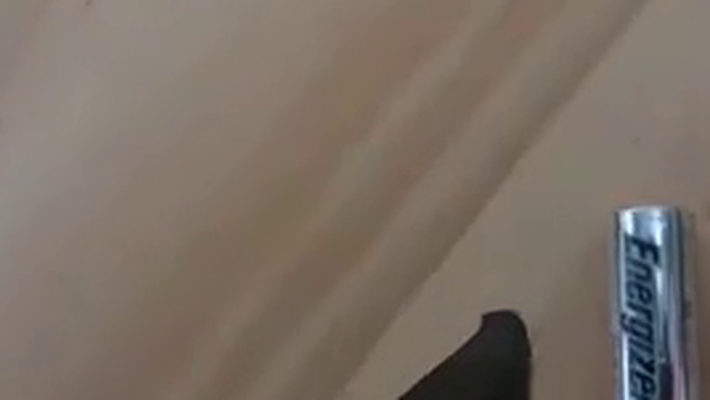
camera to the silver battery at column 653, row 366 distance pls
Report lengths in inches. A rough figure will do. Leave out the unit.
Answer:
5
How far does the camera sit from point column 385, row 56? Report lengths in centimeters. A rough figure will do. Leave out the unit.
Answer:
16
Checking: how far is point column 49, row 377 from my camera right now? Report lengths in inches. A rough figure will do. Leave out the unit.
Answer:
7
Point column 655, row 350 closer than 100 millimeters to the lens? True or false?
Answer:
False.
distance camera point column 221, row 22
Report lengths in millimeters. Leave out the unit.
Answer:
172
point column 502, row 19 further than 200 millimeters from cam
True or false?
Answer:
False.
